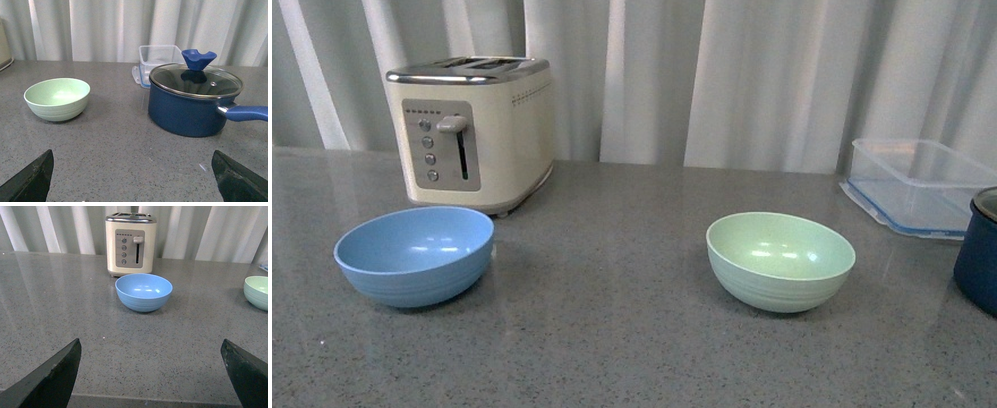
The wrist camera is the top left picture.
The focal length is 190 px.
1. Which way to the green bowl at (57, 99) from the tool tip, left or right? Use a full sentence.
To grasp the green bowl at (57, 99), the jaws have to slide left.
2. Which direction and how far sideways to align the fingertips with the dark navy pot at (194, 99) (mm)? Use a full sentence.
Lining my fingers up with the dark navy pot at (194, 99) takes a sideways move of 125 mm to the right.
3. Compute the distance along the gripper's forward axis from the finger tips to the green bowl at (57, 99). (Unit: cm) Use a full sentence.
The gripper's remaining advance to be level with the green bowl at (57, 99) is 33 cm.
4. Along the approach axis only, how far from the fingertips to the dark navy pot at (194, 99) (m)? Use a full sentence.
The forward distance from the fingertips along the gripper's pointing direction to the dark navy pot at (194, 99) is 0.21 m.
